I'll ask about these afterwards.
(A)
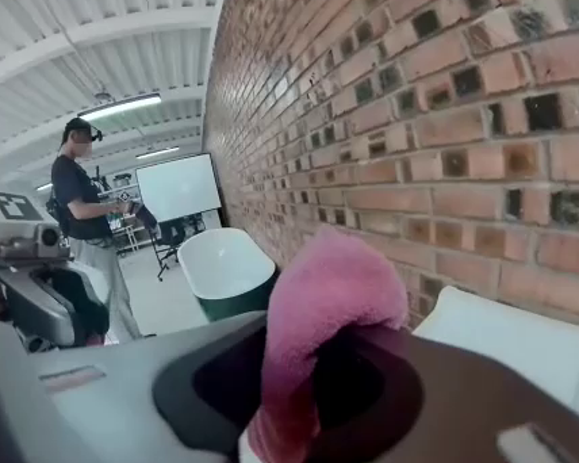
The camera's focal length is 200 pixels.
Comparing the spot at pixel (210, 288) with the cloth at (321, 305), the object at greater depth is the spot at pixel (210, 288).
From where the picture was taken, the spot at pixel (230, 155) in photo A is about 1789 millimeters away.
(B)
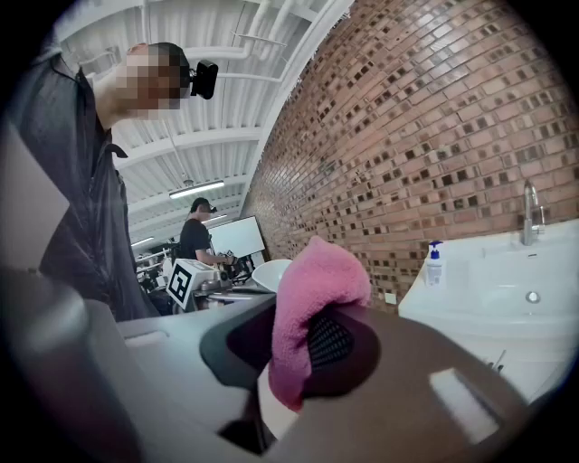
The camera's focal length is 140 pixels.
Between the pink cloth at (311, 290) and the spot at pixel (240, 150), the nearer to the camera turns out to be the pink cloth at (311, 290).
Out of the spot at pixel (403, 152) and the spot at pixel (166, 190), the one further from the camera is the spot at pixel (166, 190).
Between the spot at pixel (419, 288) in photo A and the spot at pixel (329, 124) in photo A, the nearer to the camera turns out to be the spot at pixel (419, 288) in photo A.
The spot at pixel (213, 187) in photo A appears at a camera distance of 3060 millimeters.
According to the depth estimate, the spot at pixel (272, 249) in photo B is 3009 millimeters from the camera.
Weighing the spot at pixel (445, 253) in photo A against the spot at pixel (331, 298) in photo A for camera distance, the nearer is the spot at pixel (331, 298) in photo A.
